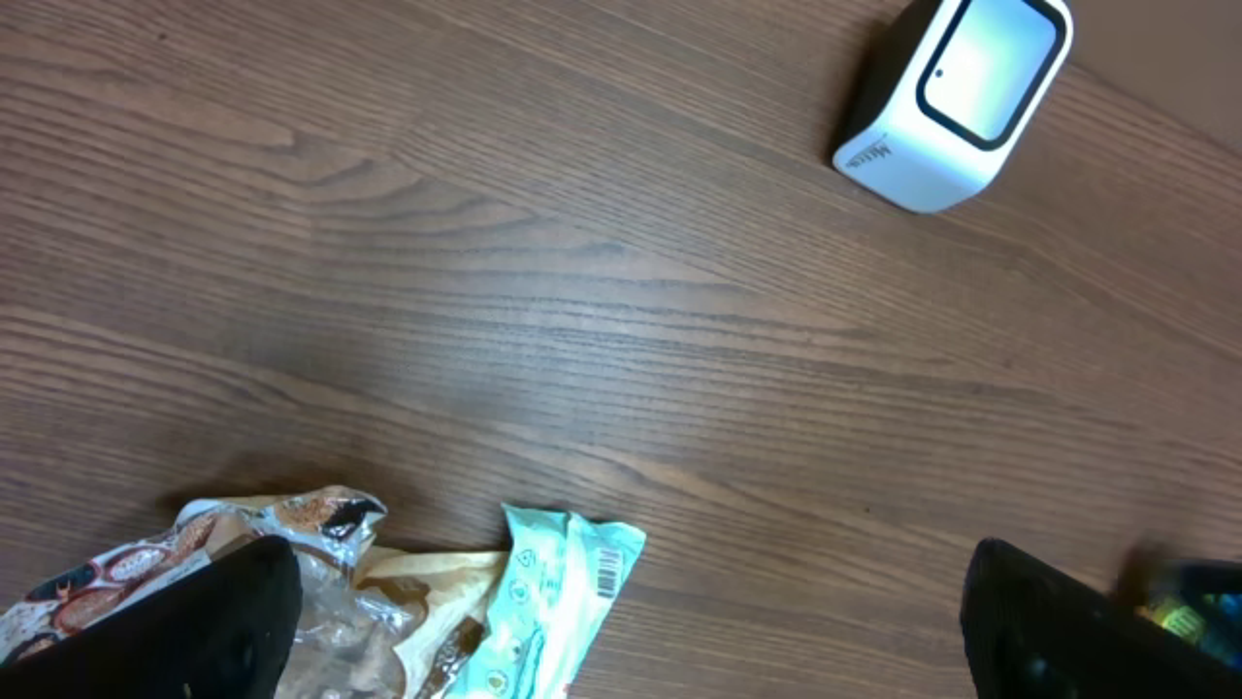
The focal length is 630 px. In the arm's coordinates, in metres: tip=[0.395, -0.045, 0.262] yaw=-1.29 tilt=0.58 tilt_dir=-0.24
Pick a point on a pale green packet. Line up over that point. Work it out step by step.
Pale green packet: pixel (571, 560)
Spot straight below the gripper: (473, 426)
Gap right in the image ≈ 0.048 m
Gap up in the image ≈ -0.066 m
Image right, in the arm's axes = (cos(yaw), sin(yaw)) = (cos(-1.29), sin(-1.29)) = (0.277, -0.961)
Image up, in the arm's axes = (-sin(yaw), cos(yaw)) = (0.961, 0.277)
Move = gap right × image right + gap up × image up = 0.048 × (0.277, -0.961) + (-0.066) × (0.961, 0.277) = (-0.050, -0.064) m
Goal = tip + move = (0.395, -0.045) + (-0.050, -0.064) = (0.345, -0.109) m
Length of the move = √((-0.050)² + (-0.064)²) = 0.081 m
Lined up before moving (within 0.02 m)? 0.081 ≥ 0.02, so no
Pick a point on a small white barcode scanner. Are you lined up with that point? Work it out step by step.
Small white barcode scanner: pixel (967, 57)
Spot straight below the gripper: (473, 426)
Gap right in the image ≈ 0.268 m
Gap up in the image ≈ 0.216 m
Image right, in the arm's axes = (cos(yaw), sin(yaw)) = (cos(-1.29), sin(-1.29)) = (0.277, -0.961)
Image up, in the arm's axes = (-sin(yaw), cos(yaw)) = (0.961, 0.277)
Move = gap right × image right + gap up × image up = 0.268 × (0.277, -0.961) + 0.216 × (0.961, 0.277) = (0.282, -0.198) m
Goal = tip + move = (0.395, -0.045) + (0.282, -0.198) = (0.677, -0.243) m
Length of the move = √(0.282² + (-0.198)²) = 0.345 m
Lined up (within 0.02 m)? 0.345 ≥ 0.02, so no
